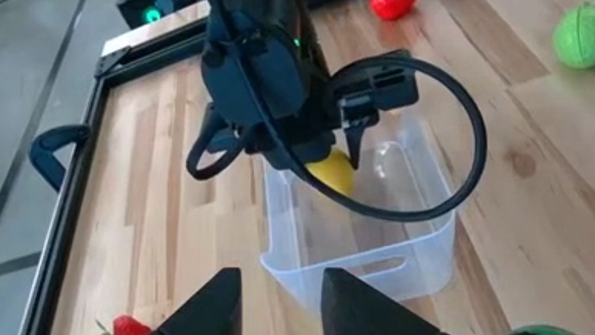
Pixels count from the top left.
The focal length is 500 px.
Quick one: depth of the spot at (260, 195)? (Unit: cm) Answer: Approximately 53.3cm
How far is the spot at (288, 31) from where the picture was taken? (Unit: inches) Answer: Approximately 12.2in
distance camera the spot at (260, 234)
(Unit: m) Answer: Approximately 0.495m
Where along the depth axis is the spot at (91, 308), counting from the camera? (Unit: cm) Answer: Approximately 49.3cm
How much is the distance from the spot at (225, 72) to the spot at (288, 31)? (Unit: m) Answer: Approximately 0.046m
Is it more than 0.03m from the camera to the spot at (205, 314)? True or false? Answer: True
